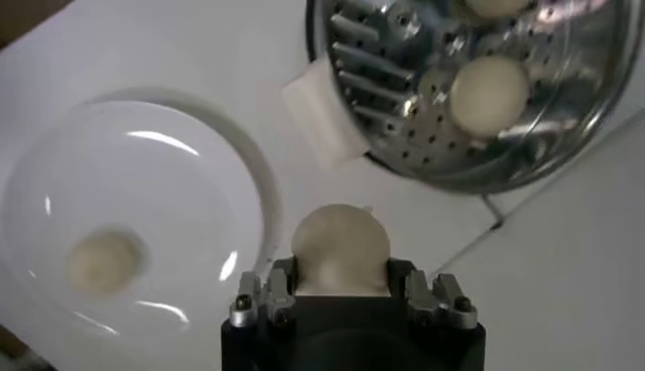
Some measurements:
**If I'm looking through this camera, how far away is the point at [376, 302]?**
0.160 m

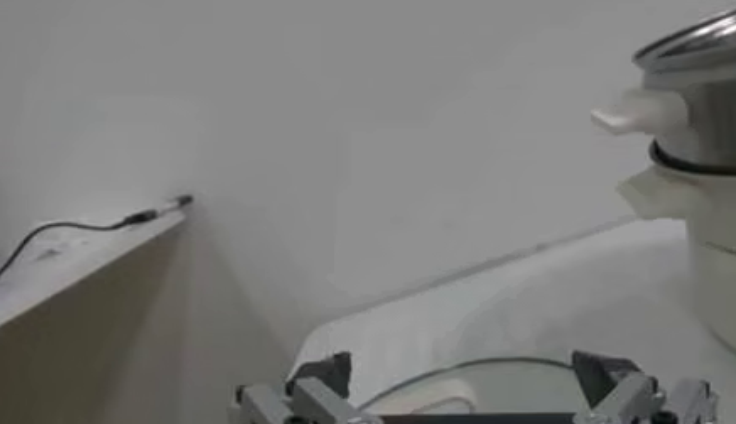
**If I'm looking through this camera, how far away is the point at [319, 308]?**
0.763 m

